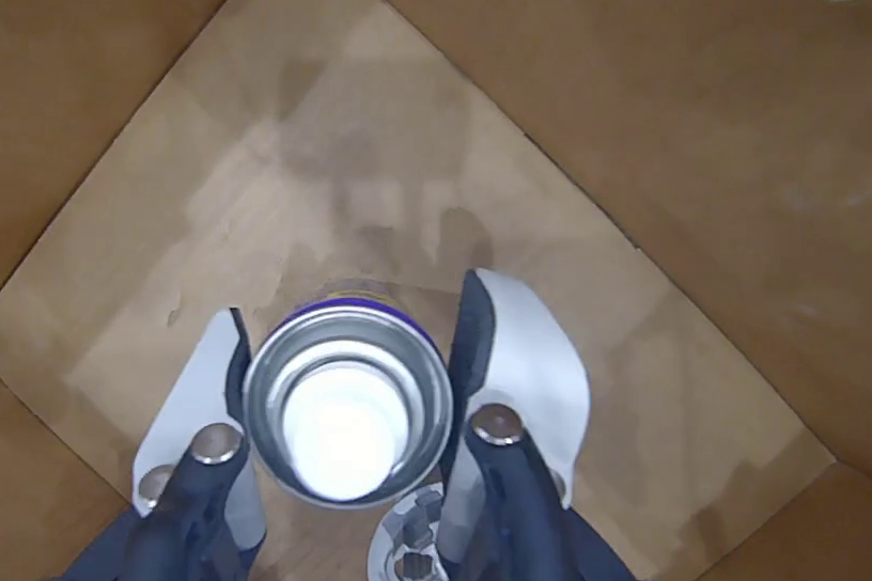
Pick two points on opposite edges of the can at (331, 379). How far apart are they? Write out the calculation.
Physical size ≈ 3.9 cm
Endpoints: (287, 317), (410, 489)
Size in pixels = √((410 − 287)² + (489 − 317)²) = 211 px
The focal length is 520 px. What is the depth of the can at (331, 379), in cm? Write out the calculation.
Distance = focal length × physical size / size in pixels = 520 × 3.9 / 211 = 9.6 cm
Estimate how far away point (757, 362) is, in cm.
18.3
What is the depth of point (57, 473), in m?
0.204
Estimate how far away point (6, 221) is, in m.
0.182
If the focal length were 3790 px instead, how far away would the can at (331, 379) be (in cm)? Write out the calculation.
Distance = focal length × physical size / size in pixels = 3790 × 3.9 / 211 = 70.1 cm
